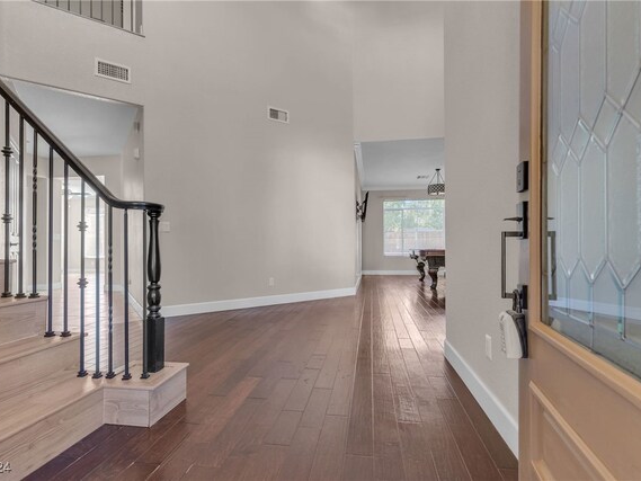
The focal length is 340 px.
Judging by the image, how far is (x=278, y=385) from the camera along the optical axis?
7.05ft

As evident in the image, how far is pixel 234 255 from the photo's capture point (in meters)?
4.66

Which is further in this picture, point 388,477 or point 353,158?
point 353,158

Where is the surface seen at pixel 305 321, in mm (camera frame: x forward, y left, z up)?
(3959, 175, -933)

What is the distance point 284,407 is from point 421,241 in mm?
9616

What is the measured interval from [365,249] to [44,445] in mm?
9920

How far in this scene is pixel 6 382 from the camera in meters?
1.41

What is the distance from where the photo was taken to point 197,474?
131cm

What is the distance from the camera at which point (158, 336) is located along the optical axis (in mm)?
1826

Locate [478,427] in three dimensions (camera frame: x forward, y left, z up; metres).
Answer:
(1.67, -0.75, -0.89)

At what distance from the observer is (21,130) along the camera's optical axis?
1748 millimetres

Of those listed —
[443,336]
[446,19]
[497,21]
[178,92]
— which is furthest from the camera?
[178,92]

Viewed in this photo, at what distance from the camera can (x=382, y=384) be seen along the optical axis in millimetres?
2183

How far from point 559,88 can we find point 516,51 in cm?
82

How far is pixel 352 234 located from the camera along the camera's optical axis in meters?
6.03

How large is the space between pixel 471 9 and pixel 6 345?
9.95ft

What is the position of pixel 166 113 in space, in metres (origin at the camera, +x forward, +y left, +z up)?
(4.17, 1.91, 1.57)

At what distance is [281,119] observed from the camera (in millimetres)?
5114

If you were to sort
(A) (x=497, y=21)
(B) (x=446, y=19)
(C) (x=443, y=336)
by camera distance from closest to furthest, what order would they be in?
(A) (x=497, y=21)
(B) (x=446, y=19)
(C) (x=443, y=336)

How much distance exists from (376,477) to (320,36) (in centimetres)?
593

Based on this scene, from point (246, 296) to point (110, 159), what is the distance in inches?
176

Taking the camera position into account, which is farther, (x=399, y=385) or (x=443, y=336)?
(x=443, y=336)

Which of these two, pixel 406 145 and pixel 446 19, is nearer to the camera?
pixel 446 19
